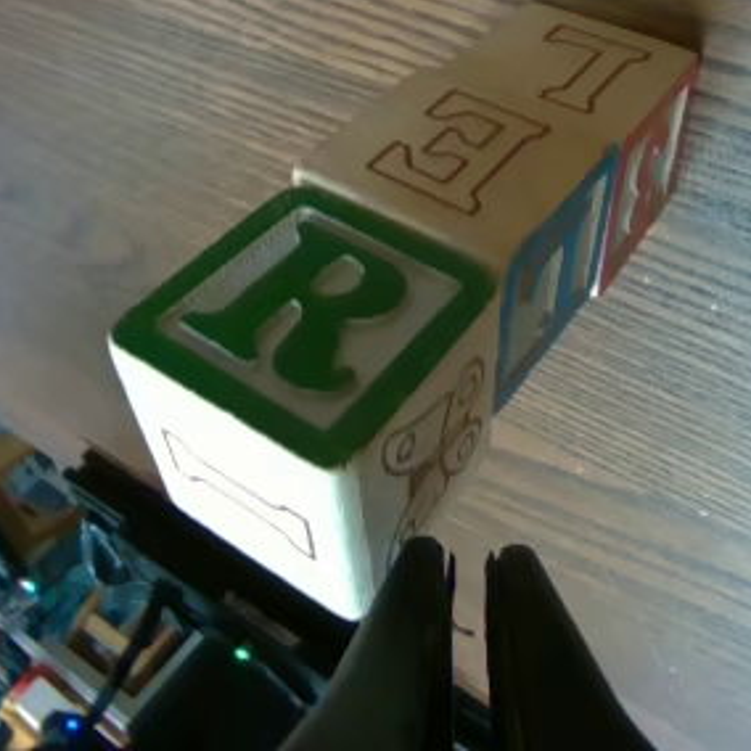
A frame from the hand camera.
What width must the gripper clear to close on the wooden cube at (302, 355), in centimetres? Answer: 3.8
If I'm looking through this camera, how far away is the wooden cube at (302, 355), in centimetres? Answer: 8.5
